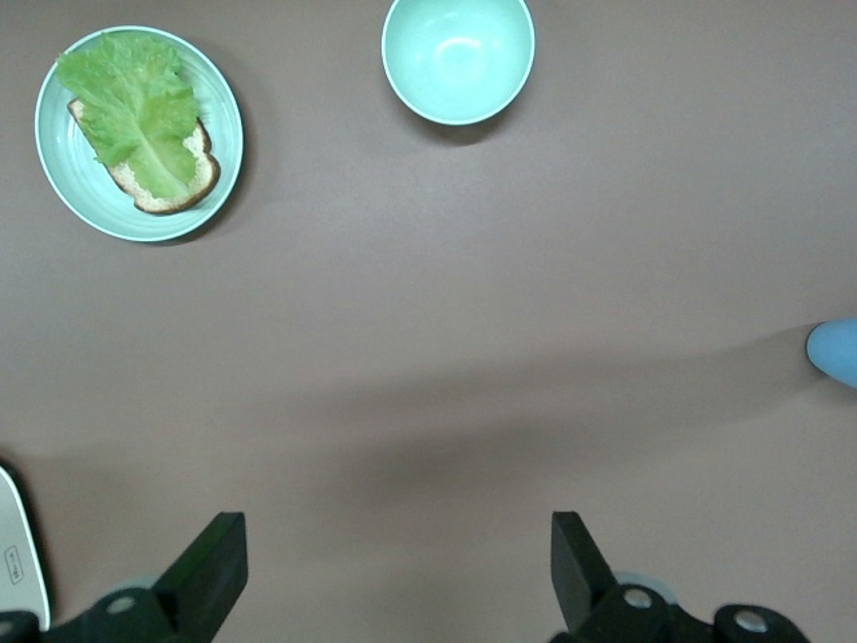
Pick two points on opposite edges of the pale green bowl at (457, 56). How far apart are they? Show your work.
True size ≈ 13.3 cm
Edge pixels: (383, 62), (532, 62)
Apparent size = 532 - 383 = 149 px
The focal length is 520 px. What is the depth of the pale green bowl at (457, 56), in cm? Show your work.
Depth = focal length · true size / apparent size = 520 · 13.3 / 149 = 46.4 cm
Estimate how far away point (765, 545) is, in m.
0.56
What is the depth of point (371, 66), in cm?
50.0
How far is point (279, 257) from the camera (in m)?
0.53
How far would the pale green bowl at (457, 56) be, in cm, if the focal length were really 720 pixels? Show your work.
Depth = focal length · true size / apparent size = 720 · 13.3 / 149 = 64.3 cm
